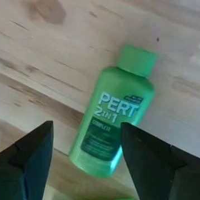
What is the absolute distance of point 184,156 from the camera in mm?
70

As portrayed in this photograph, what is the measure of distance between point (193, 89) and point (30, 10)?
0.133m

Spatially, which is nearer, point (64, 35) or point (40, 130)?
point (40, 130)

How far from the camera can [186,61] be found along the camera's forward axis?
0.129 m

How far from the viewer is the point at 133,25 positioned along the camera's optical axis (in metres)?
0.128

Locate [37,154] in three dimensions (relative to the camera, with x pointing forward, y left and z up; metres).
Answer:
(0.066, 0.024, -0.021)

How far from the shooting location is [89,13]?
13.0 cm

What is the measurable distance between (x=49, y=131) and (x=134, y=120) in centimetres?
5.8

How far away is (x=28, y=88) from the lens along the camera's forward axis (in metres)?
0.151

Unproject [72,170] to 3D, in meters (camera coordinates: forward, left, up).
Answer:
(0.165, 0.026, -0.065)

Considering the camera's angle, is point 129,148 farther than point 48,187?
No

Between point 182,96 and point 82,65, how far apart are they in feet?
0.245

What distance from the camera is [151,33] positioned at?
0.418 ft

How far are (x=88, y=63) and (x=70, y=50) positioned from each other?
0.017 m

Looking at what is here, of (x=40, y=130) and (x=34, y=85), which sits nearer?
(x=40, y=130)

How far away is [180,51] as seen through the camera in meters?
0.128

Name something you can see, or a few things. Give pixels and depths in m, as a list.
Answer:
- lone green bottle [112,129]: 0.121 m

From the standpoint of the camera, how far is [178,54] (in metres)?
0.128
